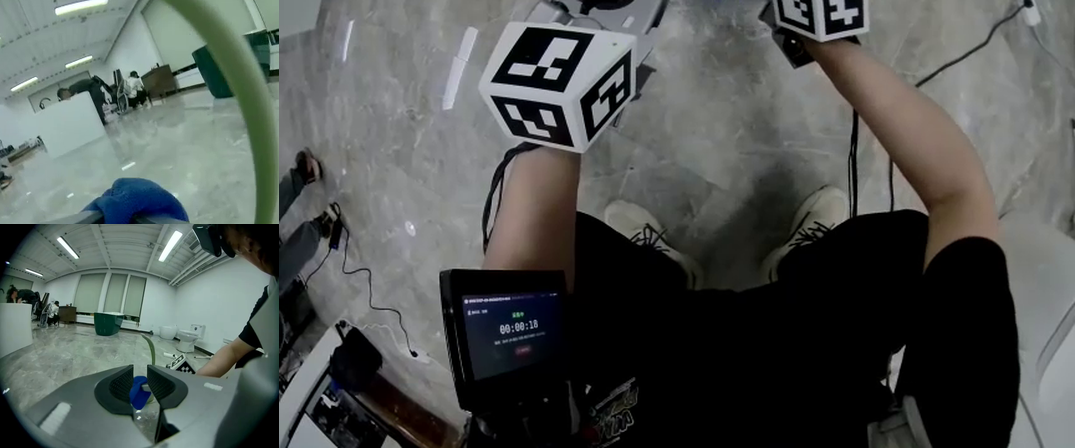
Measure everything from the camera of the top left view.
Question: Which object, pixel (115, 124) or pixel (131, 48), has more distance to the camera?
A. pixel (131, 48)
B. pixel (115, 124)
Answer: A

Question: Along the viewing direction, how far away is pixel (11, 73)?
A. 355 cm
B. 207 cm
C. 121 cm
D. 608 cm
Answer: A

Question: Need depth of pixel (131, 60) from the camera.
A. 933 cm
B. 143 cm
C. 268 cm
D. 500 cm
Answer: D

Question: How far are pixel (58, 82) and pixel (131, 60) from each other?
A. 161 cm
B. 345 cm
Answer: B

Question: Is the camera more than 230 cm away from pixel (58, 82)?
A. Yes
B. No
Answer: A

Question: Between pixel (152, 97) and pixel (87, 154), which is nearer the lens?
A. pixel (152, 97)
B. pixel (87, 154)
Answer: B

